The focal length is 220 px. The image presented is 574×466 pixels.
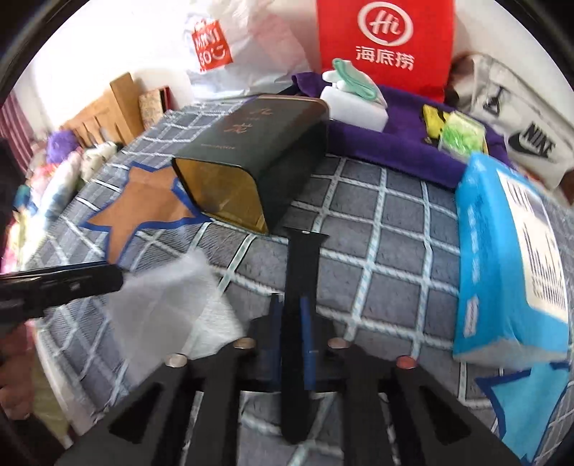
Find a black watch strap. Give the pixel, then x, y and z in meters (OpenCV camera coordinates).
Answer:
(301,279), at (0.006, 0.022, 0.138)

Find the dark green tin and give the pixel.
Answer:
[257,157]

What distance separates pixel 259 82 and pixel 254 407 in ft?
1.400

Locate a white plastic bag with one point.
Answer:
[230, 46]

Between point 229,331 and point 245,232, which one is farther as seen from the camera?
point 245,232

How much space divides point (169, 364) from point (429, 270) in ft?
0.533

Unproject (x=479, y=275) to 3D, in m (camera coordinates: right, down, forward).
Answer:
(0.115, 0.019, 0.098)

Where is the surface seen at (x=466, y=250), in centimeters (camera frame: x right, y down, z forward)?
(13.0, 0.5, 12.7)

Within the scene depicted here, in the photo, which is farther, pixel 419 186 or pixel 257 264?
pixel 419 186

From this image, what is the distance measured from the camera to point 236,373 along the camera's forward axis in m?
0.064

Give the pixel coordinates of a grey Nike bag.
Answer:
(521, 118)

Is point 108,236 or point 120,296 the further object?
point 108,236

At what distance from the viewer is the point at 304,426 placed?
8.8cm

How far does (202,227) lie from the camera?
0.561 ft

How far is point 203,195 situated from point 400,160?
17.8 cm

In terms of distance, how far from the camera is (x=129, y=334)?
0.391 ft

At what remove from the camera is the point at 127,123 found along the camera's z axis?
0.567m

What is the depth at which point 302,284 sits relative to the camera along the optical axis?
5.35 inches

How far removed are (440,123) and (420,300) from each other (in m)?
0.244

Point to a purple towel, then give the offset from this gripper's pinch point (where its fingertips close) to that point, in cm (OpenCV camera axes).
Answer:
(394, 147), offset (9.3, -12.6, 4.5)

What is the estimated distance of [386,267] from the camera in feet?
0.459

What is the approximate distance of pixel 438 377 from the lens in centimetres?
9.3

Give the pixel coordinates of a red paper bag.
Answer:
(384,39)
